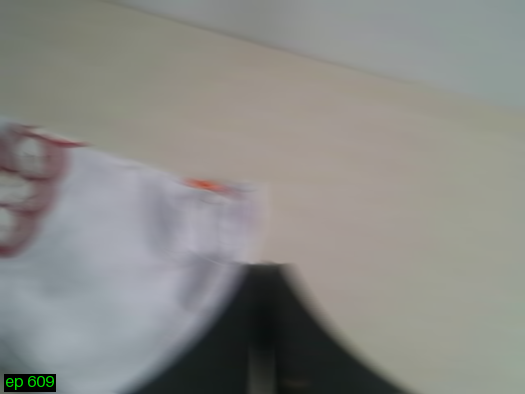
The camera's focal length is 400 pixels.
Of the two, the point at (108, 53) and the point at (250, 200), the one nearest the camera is the point at (250, 200).
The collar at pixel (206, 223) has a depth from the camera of 16.4 inches.
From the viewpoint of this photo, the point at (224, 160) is 18.1 inches away.
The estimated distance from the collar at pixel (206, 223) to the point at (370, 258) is 6.7 inches.
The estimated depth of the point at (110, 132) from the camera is 18.7 inches.
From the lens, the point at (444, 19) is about 15.7 inches away.
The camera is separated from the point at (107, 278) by 15.0 inches.
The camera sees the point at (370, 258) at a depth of 16.1 inches.
